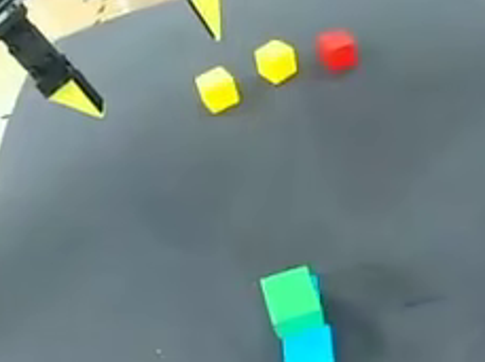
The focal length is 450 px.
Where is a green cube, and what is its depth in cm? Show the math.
Location: (291, 293)
Endpoints: (283, 271), (302, 329)
Span in the image = √((302 − 283)² + (329 − 271)²) = 61 px
Physical span ≈ 3.6 cm
Depth = focal length × physical span ÷ span in the image = 450 × 3.6 ÷ 61 = 26.6 cm
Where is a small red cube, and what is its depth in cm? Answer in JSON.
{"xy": [337, 49], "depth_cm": 42.5}
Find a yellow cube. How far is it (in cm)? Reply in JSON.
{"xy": [276, 60], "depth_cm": 42.7}
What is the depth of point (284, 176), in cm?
38.2
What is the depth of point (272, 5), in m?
0.535
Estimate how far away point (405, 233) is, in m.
0.335
